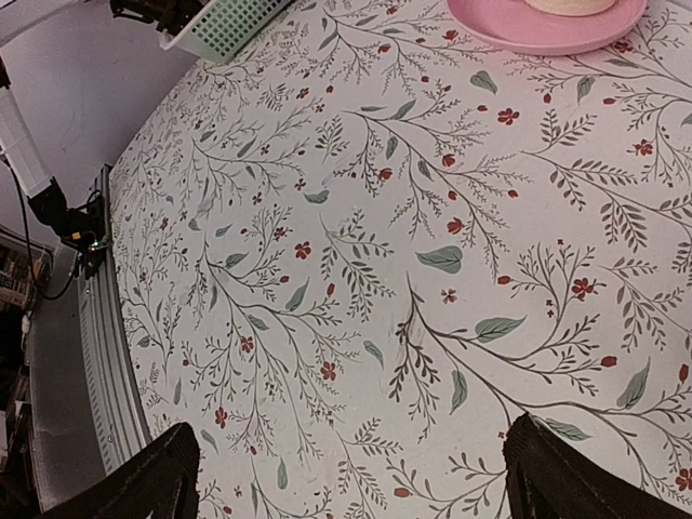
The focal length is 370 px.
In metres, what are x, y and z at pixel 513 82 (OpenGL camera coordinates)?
(0.136, 0.143, -0.259)

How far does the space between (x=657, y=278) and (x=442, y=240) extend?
0.486 ft

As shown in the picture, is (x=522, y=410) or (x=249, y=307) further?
(x=249, y=307)

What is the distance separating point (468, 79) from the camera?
282 mm

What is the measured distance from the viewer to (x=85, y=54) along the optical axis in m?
0.53

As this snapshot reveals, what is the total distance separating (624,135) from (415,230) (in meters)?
0.17

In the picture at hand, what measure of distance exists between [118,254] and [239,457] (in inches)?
15.73

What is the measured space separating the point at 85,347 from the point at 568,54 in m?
0.73

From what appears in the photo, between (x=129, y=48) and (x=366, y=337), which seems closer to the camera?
(x=366, y=337)

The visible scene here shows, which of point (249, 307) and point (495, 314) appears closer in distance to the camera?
point (495, 314)

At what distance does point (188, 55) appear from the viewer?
2.168 ft

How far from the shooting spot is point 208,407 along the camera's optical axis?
0.31 m

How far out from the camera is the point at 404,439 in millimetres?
216

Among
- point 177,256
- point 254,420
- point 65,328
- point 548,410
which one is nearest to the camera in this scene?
point 548,410

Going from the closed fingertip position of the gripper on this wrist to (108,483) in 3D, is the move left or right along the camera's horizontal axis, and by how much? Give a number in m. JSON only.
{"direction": "left", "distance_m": 0.053}

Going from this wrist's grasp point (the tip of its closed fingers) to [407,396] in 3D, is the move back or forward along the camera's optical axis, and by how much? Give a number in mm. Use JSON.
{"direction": "forward", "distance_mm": 133}

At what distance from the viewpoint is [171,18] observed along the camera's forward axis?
1.584 feet

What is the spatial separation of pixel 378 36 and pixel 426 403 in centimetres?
37.0

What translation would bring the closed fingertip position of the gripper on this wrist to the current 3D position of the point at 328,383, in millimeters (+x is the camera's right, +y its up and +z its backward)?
(-16, -39, -164)

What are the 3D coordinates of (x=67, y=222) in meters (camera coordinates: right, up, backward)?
(-0.492, 0.061, -0.517)

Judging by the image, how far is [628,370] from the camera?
0.16m

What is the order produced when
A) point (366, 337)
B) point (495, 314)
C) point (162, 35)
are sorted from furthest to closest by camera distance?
point (162, 35) → point (366, 337) → point (495, 314)

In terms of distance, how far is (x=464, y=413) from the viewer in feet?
0.67

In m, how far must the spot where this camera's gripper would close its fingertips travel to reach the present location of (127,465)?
0.06

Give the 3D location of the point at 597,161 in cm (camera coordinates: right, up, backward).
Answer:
(17.1, 6.5, -20.7)

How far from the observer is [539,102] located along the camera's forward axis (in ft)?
0.80

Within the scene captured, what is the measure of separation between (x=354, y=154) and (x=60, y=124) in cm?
71.2
